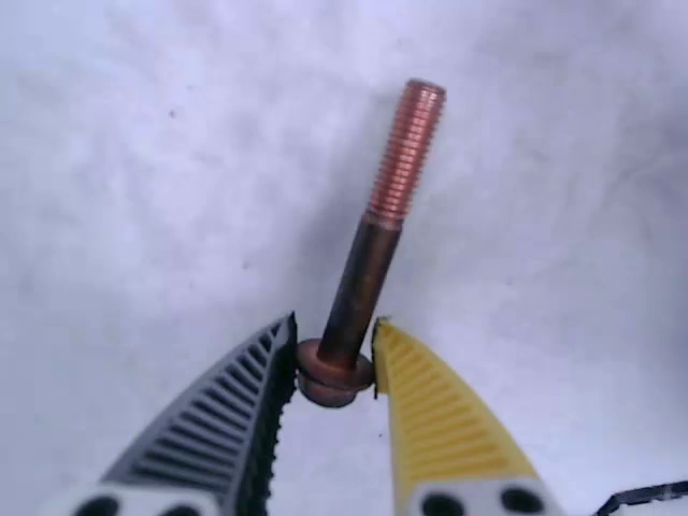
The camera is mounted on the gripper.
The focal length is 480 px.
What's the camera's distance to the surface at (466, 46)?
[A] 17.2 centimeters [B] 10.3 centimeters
[B]

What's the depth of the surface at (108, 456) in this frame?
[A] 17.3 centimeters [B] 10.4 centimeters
[A]

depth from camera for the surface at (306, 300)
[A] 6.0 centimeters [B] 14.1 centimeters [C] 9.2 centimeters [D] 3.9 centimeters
[B]

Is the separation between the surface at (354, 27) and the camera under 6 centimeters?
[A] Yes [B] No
[B]

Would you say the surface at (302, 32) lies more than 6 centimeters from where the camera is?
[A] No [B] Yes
[B]

